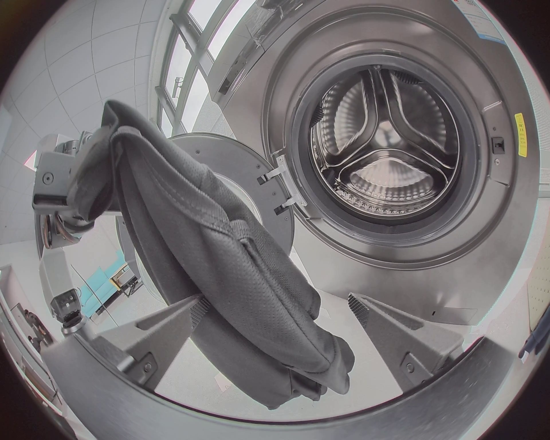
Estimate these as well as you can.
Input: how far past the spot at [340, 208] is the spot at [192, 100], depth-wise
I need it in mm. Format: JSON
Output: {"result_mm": 1147}
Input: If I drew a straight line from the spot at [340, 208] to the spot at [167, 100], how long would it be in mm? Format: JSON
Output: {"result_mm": 3321}
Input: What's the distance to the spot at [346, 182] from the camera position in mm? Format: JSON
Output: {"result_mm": 539}
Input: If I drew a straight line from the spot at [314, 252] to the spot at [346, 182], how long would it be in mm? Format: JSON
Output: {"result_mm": 310}
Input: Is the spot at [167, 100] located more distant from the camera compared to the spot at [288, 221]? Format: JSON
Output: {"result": true}
